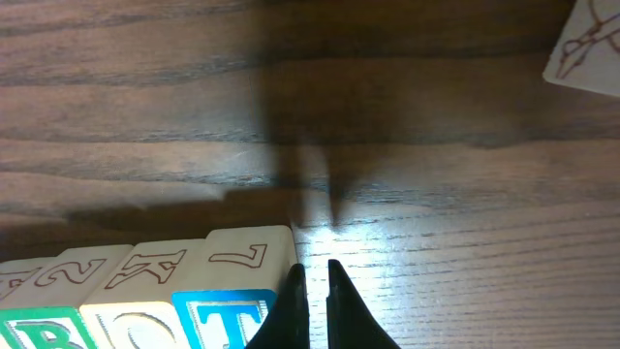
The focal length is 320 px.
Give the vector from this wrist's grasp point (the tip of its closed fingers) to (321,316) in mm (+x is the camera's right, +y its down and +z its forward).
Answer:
(6, 22, 29)

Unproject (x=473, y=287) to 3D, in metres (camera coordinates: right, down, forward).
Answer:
(0.060, 0.041, 0.112)

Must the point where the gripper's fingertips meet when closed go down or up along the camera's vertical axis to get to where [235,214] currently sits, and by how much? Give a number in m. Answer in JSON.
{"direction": "up", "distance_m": 0.021}

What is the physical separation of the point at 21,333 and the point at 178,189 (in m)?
0.064

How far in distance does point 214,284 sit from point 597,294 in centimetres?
12.9

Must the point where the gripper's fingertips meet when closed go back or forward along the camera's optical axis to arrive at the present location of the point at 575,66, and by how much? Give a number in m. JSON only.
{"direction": "back", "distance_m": 0.022}

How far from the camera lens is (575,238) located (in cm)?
10.2

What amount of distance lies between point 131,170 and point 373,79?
0.084 m

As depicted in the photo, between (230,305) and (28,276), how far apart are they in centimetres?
8.4

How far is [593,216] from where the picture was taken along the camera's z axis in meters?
0.098

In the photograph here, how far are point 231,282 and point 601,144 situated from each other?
0.112m

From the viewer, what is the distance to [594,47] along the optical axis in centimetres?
6.9

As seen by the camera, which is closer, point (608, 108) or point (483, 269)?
point (608, 108)

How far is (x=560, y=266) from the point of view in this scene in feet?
0.348

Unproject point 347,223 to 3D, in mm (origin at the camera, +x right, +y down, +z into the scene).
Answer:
(14, 17, 106)

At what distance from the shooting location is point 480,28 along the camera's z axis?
0.081 m

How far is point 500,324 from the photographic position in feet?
0.386

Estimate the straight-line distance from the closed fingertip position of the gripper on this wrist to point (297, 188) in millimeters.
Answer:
31

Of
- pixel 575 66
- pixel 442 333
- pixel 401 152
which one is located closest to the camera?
pixel 575 66

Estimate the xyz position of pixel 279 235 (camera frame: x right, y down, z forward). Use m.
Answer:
(-0.009, 0.020, 0.103)

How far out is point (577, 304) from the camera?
0.112 metres

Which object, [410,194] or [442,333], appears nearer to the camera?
[410,194]

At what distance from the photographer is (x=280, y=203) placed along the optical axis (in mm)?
105

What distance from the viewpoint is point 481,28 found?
0.264 ft

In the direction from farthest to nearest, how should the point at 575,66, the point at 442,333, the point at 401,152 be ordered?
the point at 442,333 > the point at 401,152 > the point at 575,66

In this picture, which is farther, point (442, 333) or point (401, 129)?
point (442, 333)

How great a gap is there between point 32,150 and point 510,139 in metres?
0.153
